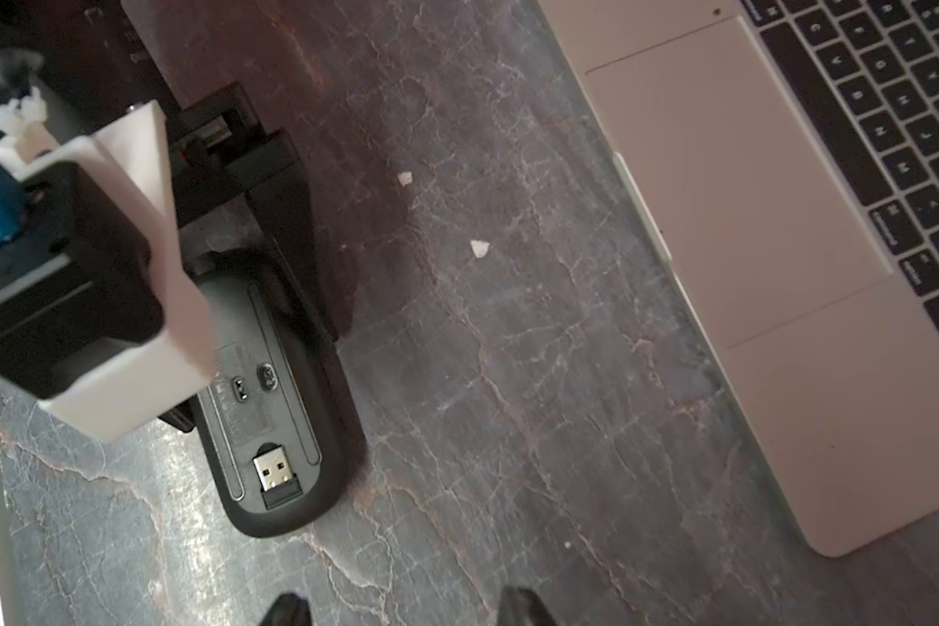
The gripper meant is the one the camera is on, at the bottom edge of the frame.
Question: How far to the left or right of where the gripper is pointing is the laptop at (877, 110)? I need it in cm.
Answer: right by 22.9 cm

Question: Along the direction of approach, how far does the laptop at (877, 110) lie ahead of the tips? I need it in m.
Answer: 0.210 m

